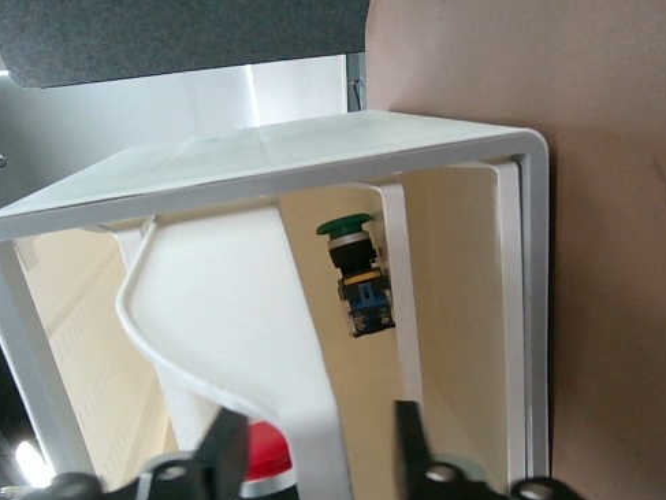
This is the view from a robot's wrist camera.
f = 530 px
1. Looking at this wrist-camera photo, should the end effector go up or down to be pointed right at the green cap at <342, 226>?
up
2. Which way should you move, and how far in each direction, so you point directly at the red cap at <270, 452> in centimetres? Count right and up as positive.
-1.7, -0.8
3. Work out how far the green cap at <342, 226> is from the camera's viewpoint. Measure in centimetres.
34.5
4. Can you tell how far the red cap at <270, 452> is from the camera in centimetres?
17.8
